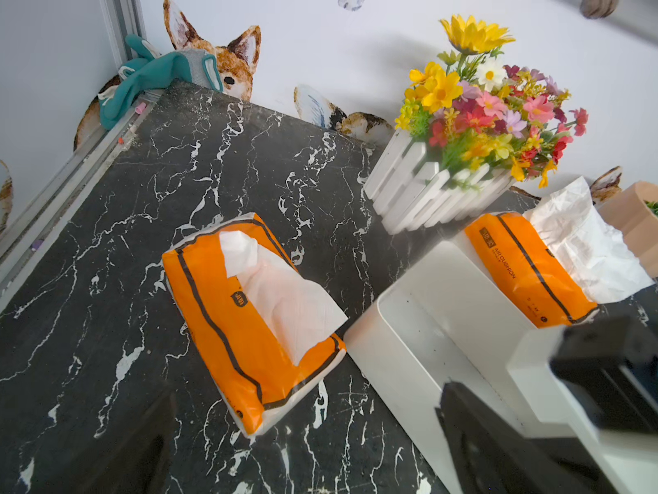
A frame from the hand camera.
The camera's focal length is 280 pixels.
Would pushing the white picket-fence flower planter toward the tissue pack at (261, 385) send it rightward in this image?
No
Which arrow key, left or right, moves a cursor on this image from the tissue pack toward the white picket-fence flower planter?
Right
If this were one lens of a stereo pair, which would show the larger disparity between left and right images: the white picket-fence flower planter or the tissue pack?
The tissue pack
